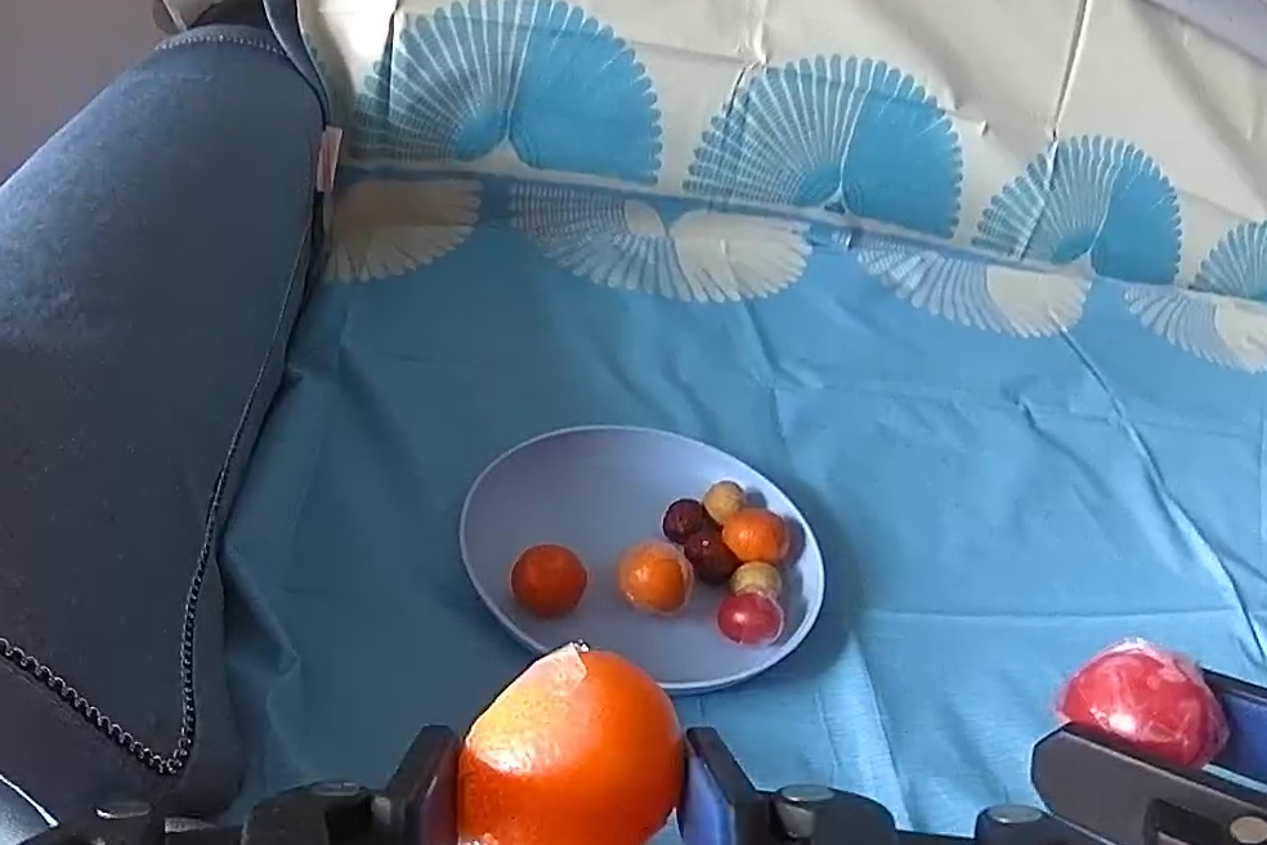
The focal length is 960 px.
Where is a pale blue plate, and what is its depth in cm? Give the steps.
Pixel: (590, 491)
Opposite edges: (466, 500), (820, 606)
Apparent size = sqrt((820 - 466)^2 + (606 - 500)^2) = 370 px
Actual size: about 19.8 cm
Depth = focal length * actual size / apparent size = 960 * 19.8 / 370 = 51.4 cm
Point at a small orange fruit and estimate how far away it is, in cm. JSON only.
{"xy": [576, 764], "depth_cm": 12.7}
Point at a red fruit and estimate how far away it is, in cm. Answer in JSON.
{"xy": [1141, 694], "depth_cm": 15.1}
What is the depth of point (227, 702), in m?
0.390
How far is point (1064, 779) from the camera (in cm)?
15.5
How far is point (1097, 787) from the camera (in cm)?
14.7
